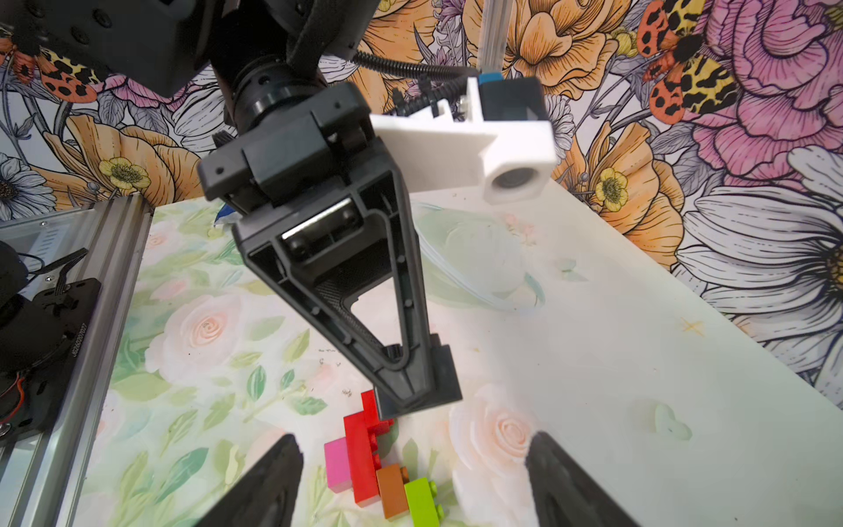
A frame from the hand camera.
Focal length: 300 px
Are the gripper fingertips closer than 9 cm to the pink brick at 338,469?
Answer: No
